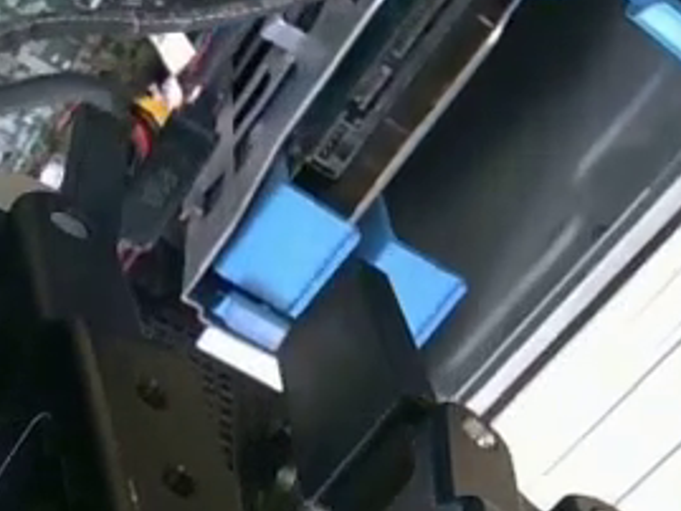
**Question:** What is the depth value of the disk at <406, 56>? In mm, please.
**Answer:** 210 mm

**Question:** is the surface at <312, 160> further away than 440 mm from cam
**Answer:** No

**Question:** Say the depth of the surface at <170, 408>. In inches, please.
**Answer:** 3.6 in

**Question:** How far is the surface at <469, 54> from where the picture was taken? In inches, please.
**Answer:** 8.3 in

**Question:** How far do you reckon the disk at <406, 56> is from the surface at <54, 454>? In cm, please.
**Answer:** 14.1 cm

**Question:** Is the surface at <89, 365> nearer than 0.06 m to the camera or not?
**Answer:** No

